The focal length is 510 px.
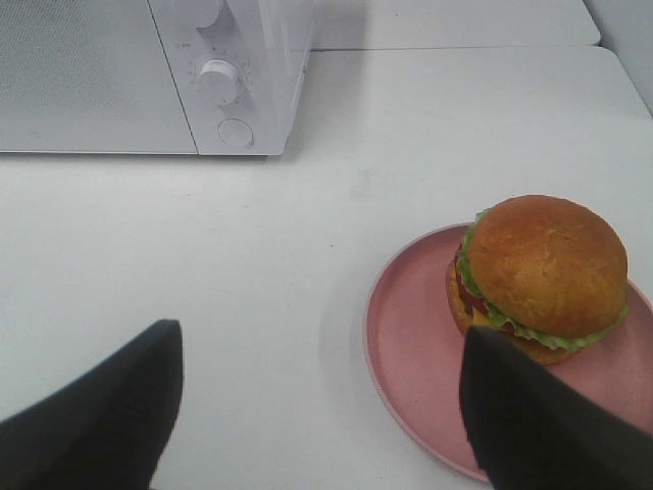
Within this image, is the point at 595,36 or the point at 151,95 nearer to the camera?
the point at 151,95

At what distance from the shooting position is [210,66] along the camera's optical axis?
45.1 cm

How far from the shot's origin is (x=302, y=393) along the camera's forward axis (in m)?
0.368

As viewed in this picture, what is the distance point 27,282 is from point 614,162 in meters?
0.564

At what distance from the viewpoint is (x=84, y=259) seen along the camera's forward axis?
1.550 feet

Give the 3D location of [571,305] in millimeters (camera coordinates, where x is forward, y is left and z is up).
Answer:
(306, -146, -47)

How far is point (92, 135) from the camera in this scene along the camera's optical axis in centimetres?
53.5

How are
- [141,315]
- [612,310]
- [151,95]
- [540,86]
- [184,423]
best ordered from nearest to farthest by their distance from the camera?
[612,310] → [184,423] → [141,315] → [151,95] → [540,86]

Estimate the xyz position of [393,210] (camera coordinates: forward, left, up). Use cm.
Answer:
(48.3, -6.3, 1.5)

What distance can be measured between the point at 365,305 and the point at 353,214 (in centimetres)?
10.6

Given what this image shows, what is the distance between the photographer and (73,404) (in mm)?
78

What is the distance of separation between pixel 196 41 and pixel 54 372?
29.4cm

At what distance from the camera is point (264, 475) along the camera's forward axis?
0.333 meters

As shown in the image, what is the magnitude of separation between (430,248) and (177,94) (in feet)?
0.910

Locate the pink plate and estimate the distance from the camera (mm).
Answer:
[409,348], 381 mm

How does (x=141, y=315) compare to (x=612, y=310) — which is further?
(x=141, y=315)

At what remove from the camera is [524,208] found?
33.7 centimetres

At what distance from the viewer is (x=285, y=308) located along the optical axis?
41.8 cm
